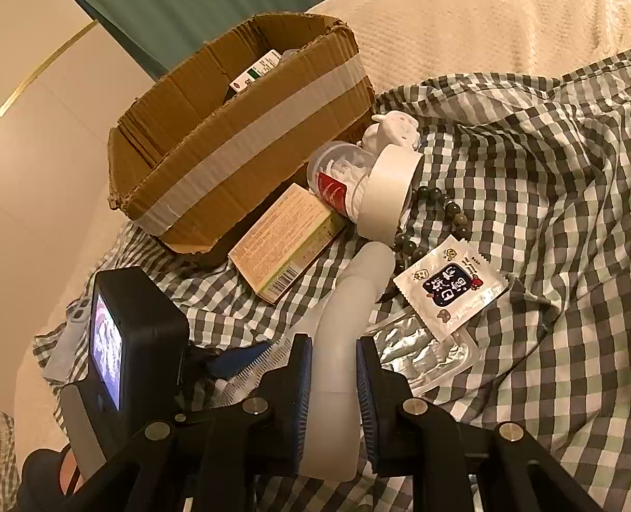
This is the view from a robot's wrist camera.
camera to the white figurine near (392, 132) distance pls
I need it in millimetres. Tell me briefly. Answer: Depth: 283 mm.
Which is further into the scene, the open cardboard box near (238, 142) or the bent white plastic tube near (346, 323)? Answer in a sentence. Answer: The open cardboard box is the more distant one.
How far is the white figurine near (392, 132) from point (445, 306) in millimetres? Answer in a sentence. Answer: That's roughly 173 mm.
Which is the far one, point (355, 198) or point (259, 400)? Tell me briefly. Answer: Point (355, 198), I'd say.
